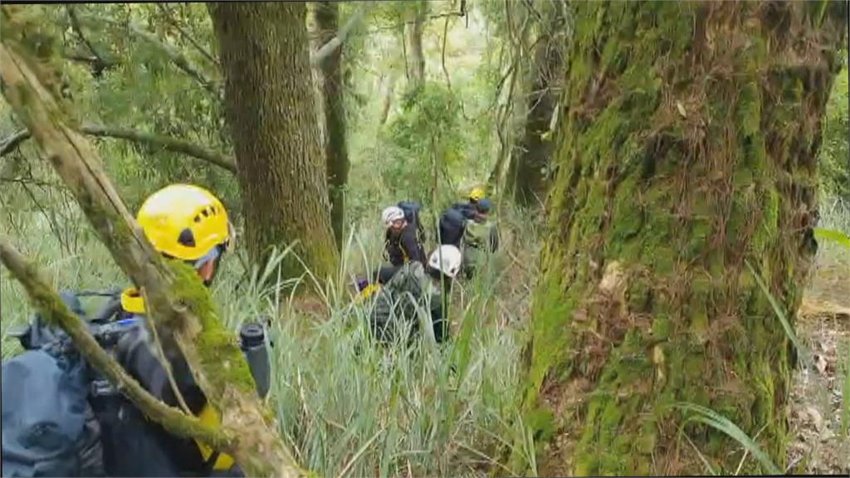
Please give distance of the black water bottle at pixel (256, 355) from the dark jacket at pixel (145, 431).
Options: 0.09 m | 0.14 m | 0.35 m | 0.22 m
0.35 m
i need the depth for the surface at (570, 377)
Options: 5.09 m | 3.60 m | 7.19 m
3.60 m
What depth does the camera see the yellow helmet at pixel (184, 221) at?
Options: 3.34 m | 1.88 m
3.34 m
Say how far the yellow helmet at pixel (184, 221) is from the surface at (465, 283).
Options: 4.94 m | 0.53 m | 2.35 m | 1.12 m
1.12 m
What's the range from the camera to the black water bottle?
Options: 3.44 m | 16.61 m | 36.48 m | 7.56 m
3.44 m
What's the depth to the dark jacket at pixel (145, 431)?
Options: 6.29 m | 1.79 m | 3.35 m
3.35 m
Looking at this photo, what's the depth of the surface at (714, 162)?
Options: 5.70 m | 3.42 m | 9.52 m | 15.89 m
3.42 m
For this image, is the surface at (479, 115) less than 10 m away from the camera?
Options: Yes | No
Yes
